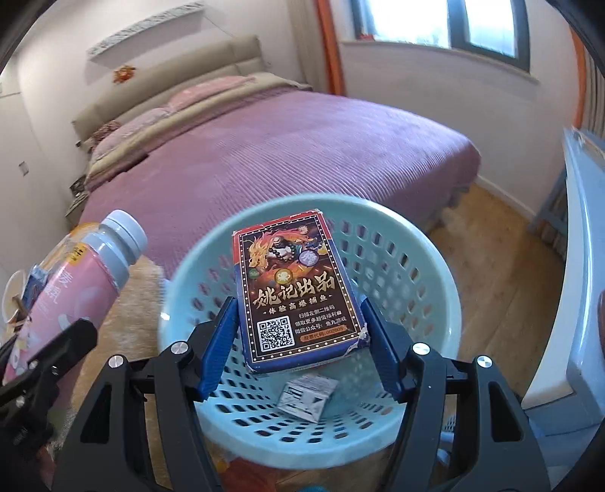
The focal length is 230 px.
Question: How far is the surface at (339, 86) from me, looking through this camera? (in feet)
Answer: Approximately 6.1 feet.

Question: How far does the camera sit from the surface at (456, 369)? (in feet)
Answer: 0.2 feet, roughly.

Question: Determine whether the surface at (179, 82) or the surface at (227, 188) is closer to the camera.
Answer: Pretty sure it's the surface at (227, 188).

